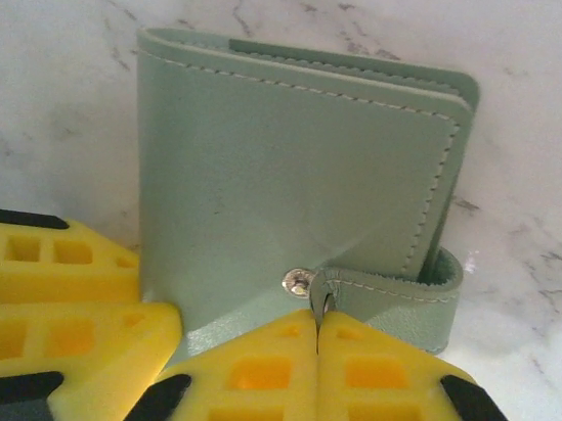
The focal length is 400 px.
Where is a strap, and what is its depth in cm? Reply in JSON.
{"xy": [414, 311], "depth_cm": 9.2}
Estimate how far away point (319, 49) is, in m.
0.091
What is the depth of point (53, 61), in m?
0.116
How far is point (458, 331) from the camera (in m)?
0.109
